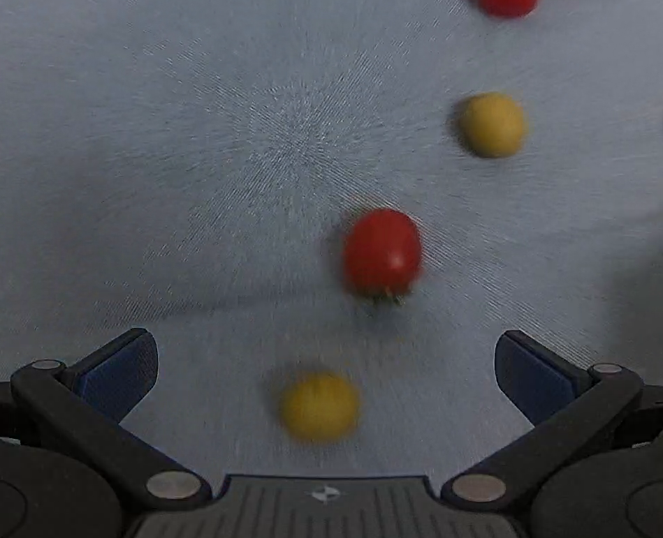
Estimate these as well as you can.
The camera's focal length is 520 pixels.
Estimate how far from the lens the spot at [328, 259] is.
19.8 cm
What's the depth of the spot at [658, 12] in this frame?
21.6 cm
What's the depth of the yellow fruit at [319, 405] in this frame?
17.6 cm
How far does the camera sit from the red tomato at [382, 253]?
18.0 cm
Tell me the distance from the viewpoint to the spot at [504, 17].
21.3 cm
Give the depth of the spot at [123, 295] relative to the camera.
19.4 cm
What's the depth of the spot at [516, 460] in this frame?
6.9 cm
